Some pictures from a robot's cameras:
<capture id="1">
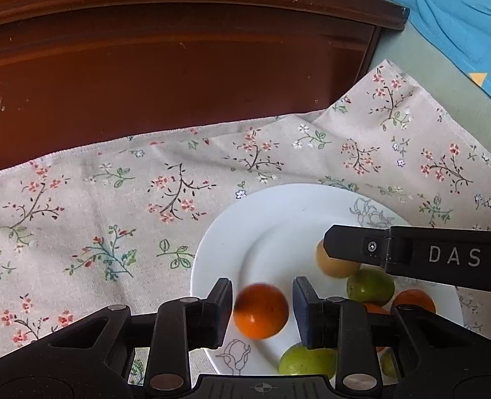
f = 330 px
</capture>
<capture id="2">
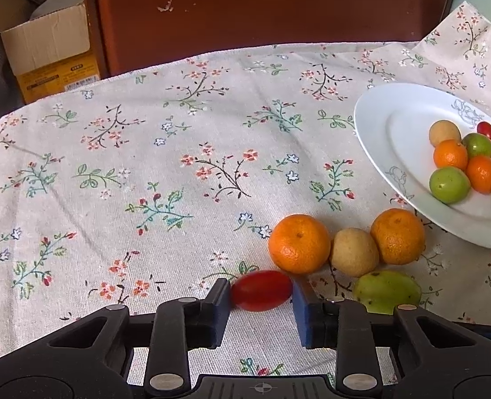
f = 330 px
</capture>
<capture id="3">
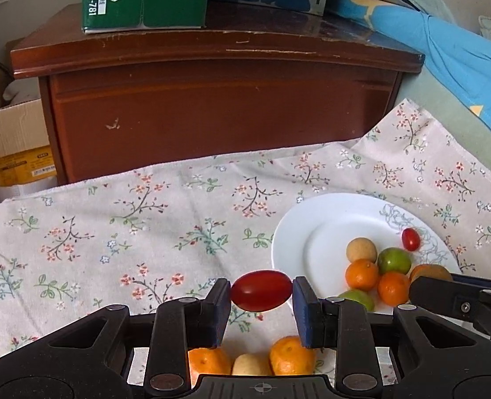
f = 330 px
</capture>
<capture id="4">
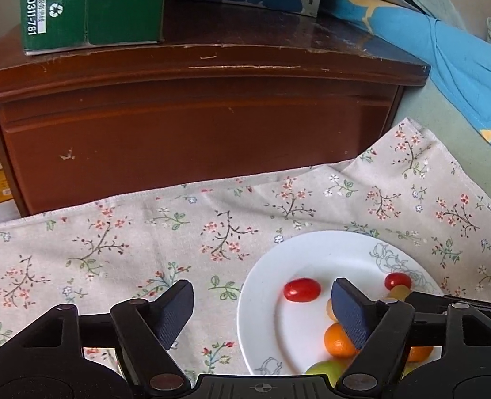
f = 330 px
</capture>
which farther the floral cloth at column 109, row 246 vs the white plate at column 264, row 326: floral cloth
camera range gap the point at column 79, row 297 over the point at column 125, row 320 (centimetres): 16
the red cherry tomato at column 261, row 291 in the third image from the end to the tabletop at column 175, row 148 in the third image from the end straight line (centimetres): 14
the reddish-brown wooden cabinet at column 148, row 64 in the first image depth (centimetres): 24
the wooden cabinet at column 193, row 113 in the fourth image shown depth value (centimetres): 30
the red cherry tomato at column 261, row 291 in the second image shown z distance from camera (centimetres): 15
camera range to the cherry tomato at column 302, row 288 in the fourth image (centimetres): 27
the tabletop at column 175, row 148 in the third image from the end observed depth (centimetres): 24
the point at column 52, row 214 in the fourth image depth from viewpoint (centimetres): 30
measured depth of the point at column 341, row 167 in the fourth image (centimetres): 41
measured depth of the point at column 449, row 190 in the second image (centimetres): 20
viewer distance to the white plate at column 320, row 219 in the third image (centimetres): 34
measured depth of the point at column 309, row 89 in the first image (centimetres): 34
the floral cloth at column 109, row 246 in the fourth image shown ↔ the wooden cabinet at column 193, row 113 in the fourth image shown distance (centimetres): 15
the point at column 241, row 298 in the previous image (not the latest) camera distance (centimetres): 15
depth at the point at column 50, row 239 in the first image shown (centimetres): 21
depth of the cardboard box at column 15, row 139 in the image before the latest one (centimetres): 39
